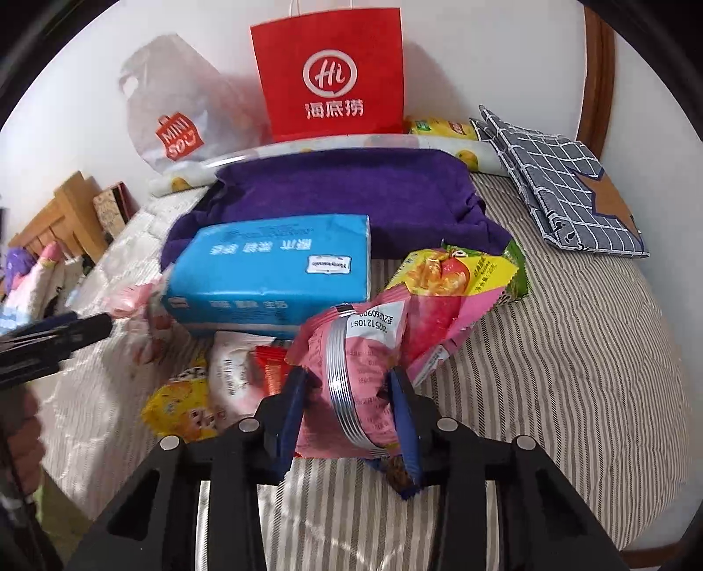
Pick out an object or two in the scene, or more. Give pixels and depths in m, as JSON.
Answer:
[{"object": "towel", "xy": [352, 193], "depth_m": 0.319}, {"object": "bedcover", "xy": [549, 374], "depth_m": 0.162}, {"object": "pink snack bag", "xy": [352, 378], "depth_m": 0.110}, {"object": "paper bag", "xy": [330, 75], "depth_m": 0.301}, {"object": "tissue pack", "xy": [273, 277], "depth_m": 0.164}, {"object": "pink snack packet", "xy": [356, 352], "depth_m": 0.116}]

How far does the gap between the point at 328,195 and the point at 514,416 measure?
0.308 meters

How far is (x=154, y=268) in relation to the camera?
0.282m

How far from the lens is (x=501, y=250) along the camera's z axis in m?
0.231

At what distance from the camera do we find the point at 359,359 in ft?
0.373

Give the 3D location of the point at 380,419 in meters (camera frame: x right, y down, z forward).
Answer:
(0.014, 0.048, 0.107)

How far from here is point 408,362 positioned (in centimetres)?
13.5

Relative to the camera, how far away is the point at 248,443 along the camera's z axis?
0.227 ft

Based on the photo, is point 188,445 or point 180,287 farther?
point 180,287

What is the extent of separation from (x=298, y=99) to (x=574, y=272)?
46.2cm

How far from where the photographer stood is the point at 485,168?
350 millimetres

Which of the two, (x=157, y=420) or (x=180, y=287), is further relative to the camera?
(x=180, y=287)

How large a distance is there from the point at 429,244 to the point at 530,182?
0.193m

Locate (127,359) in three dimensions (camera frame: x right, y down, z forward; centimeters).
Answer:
(-21.7, 5.3, 19.8)

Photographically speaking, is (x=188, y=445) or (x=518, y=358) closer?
(x=188, y=445)

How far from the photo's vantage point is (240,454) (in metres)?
0.063

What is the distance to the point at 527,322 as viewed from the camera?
0.195m

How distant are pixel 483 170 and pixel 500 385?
349 millimetres
